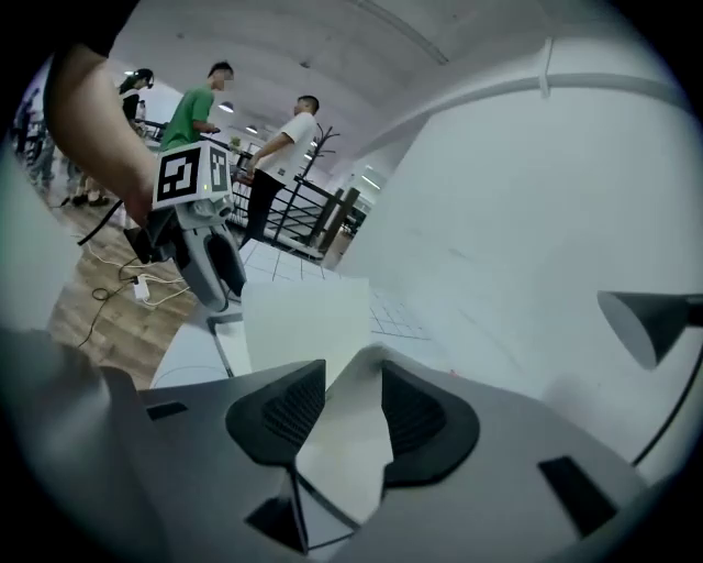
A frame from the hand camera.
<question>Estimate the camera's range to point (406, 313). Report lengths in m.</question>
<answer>0.577</answer>
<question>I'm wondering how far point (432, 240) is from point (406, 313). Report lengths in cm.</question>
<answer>36.6</answer>
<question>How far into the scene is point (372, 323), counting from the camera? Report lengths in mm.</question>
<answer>407</answer>
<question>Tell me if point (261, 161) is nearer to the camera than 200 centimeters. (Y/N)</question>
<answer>Y</answer>
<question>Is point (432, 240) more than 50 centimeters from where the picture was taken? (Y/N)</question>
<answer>Y</answer>
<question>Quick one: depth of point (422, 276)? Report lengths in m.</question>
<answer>0.677</answer>
